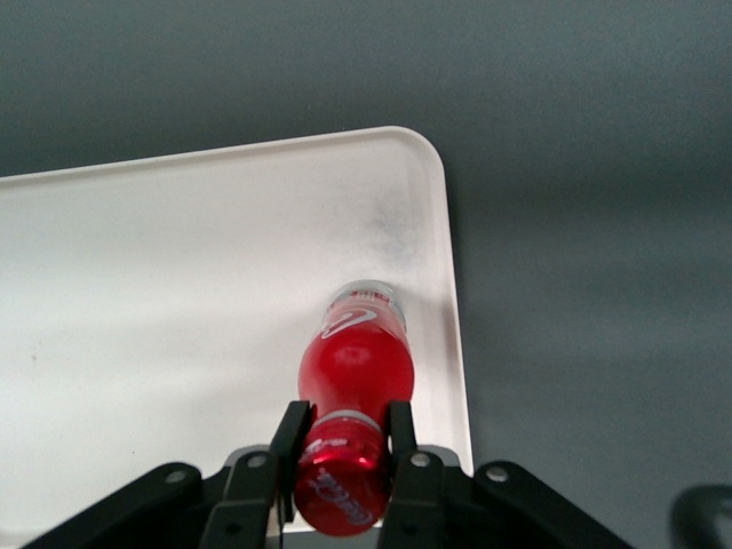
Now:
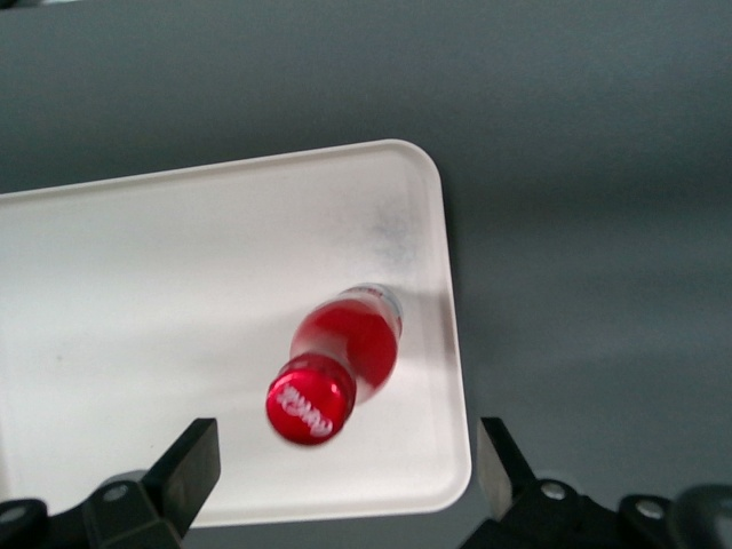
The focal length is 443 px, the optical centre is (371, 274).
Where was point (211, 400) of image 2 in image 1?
[199, 405]
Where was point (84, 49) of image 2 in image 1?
[58, 24]
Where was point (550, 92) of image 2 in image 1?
[562, 77]
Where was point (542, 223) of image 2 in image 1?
[552, 218]
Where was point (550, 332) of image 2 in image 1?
[558, 333]
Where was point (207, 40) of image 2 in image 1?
[193, 16]
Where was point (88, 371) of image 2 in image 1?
[65, 372]
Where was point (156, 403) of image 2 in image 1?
[138, 406]
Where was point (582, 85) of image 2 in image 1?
[596, 70]
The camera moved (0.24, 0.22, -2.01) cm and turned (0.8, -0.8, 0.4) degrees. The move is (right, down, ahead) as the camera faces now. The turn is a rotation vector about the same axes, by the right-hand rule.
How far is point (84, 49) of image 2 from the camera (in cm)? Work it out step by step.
Same point in image 1: (58, 24)
Lens distortion: small
Without the rotation = (58, 24) rotated by (-0.8, 0.8, -0.4) degrees = (68, 37)
Parallax in x = 68 − 84 = -16 px
Pixels from centre = 68 − 371 = -303 px
Depth = (focal length × move right − pixels from centre × move ahead) / parallax = (443 × 0.24 − (-303) × (-2.01)) / (-16) = (106.32 − 609.03) / (-16) = -502.71 / (-16) = 31.4 cm
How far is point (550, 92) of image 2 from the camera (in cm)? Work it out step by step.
Same point in image 1: (562, 77)
Lens distortion: small
Without the rotation = (562, 77) rotated by (-0.8, 0.8, -0.4) degrees = (567, 82)
Parallax in x = 567 − 550 = 17 px
Pixels from centre = 567 − 371 = 196 px
Depth = (focal length × move right − pixels from centre × move ahead) / parallax = (443 × 0.24 − 196 × (-2.01)) / 17 = (106.32 − (-393.96)) / 17 = 500.28 / 17 = 29.4 cm
